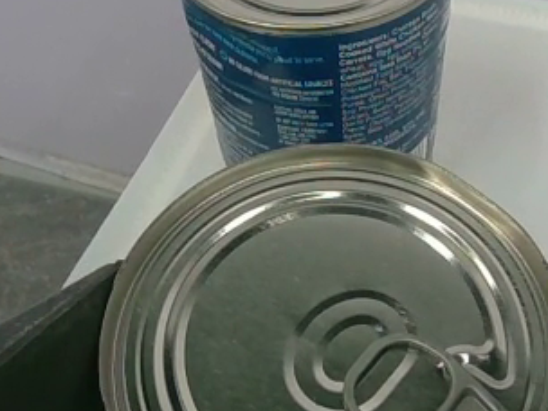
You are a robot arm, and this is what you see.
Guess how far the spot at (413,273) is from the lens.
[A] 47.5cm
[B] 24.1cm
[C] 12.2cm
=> C
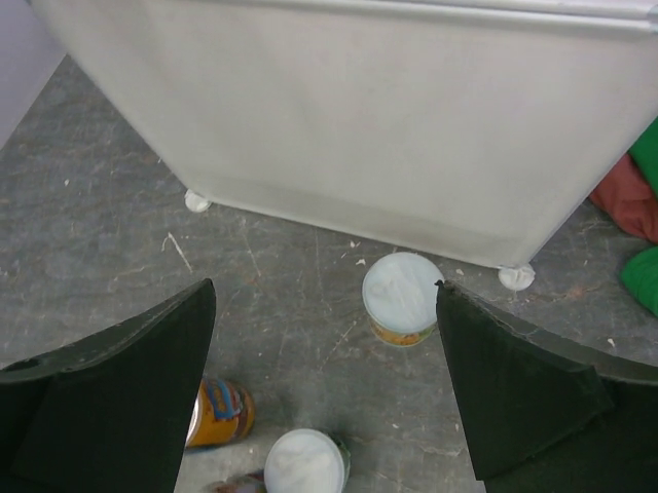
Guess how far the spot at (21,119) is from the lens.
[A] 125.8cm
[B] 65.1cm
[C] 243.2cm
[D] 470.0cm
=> B
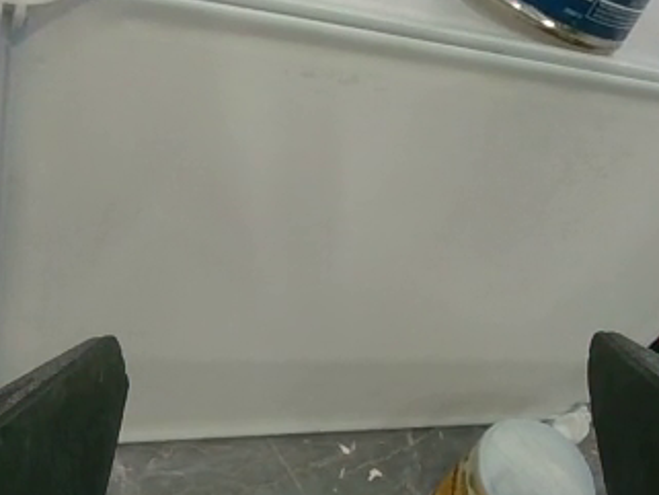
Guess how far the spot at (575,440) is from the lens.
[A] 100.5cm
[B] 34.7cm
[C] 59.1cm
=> C
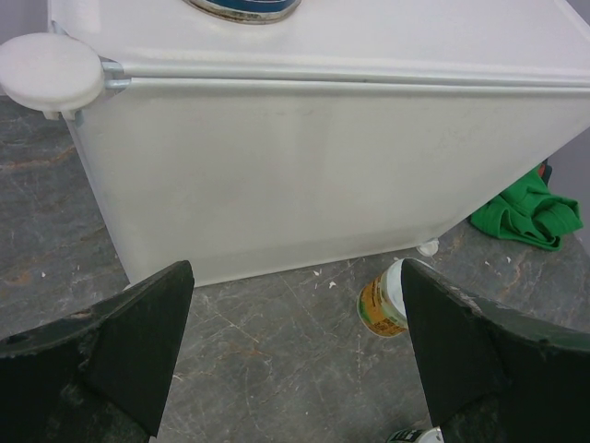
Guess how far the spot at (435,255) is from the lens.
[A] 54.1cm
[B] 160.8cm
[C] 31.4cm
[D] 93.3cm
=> A
